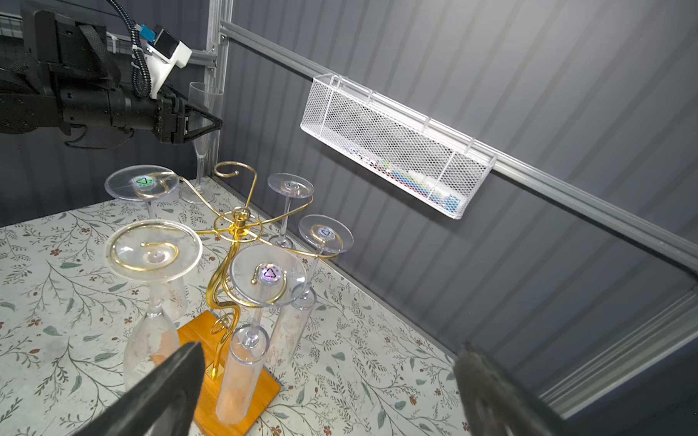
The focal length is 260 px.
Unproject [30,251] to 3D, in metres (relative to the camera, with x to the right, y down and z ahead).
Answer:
(-0.664, 0.065, 0.492)

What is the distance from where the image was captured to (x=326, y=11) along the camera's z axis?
0.60m

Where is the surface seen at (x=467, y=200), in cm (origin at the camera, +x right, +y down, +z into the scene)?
(21.5, -3.1, 49.2)

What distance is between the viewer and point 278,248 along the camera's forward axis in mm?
269

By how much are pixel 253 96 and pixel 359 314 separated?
0.68 meters

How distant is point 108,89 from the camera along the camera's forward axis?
330 mm

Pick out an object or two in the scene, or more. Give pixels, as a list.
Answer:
- clear hanging glasses [153, 250]

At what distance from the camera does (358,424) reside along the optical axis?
494mm

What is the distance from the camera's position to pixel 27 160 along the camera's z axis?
525 millimetres

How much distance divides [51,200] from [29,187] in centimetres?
5.3

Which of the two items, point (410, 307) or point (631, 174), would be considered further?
point (410, 307)

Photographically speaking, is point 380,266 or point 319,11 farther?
point 380,266

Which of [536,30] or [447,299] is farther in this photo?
[447,299]

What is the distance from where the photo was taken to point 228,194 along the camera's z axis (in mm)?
888

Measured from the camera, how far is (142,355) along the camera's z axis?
26.1cm

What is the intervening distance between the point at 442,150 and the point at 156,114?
18.60 inches

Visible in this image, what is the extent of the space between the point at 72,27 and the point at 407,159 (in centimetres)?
50.2

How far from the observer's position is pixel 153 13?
23.29 inches
